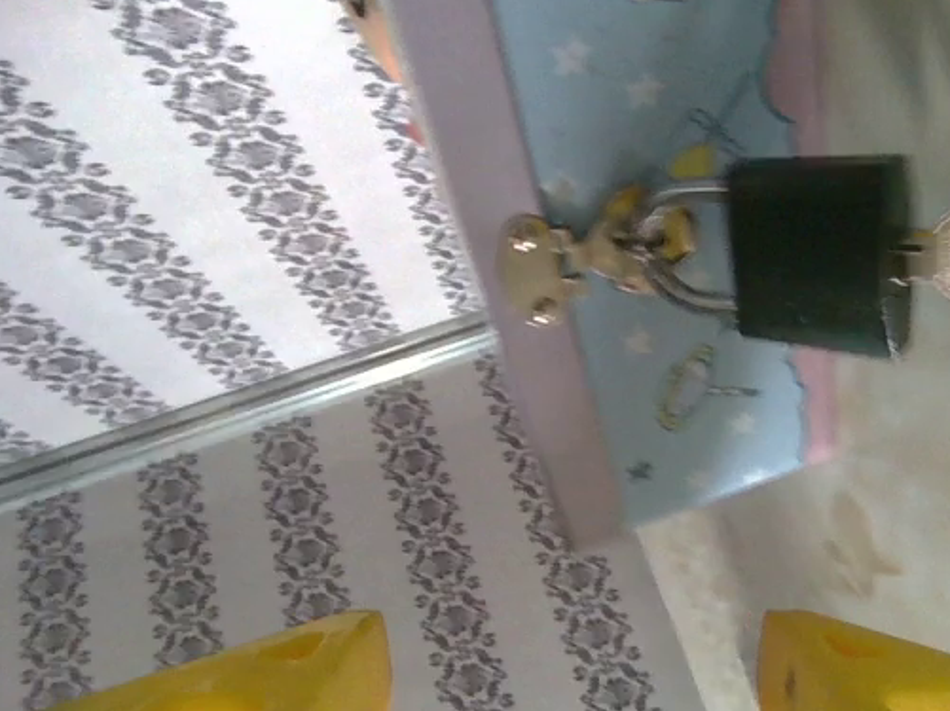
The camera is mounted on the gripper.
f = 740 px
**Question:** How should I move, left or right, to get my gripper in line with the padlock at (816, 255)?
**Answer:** right

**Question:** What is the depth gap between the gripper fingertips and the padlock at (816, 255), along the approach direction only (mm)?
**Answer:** 43 millimeters

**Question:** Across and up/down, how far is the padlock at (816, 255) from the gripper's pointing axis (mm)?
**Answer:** 37 millimeters right and 37 millimeters up

